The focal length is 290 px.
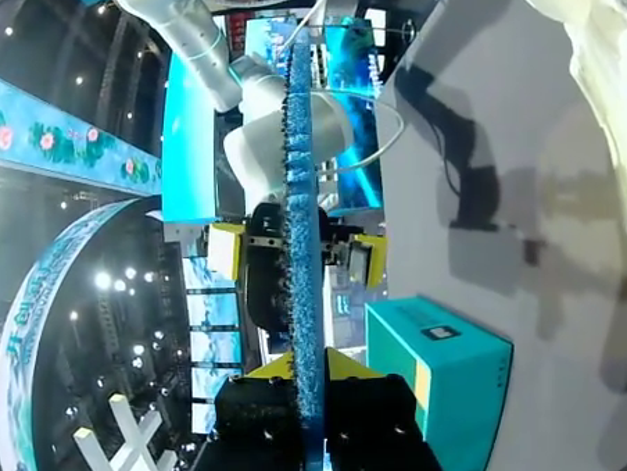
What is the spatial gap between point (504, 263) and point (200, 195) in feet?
7.253

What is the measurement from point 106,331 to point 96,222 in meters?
1.918

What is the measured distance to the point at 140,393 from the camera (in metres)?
4.670

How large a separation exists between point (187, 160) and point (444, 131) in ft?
7.022

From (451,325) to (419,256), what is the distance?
251 mm

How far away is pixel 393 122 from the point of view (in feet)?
2.529

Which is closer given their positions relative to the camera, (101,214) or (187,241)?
(101,214)

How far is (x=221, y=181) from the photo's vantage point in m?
2.349

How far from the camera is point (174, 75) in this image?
218.3cm

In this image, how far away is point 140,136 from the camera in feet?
16.419

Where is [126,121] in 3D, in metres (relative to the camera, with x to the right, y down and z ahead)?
(-3.639, -2.208, 4.550)

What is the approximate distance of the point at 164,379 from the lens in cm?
552.1

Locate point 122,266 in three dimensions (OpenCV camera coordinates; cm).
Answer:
(-368.8, 56.0, 478.4)

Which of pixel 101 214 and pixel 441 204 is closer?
pixel 441 204

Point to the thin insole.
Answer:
[300,216]

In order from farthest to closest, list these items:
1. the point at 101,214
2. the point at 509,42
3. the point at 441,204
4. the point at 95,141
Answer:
the point at 101,214, the point at 95,141, the point at 441,204, the point at 509,42

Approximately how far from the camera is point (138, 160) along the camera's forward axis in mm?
4800

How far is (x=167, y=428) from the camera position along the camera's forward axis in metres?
5.096
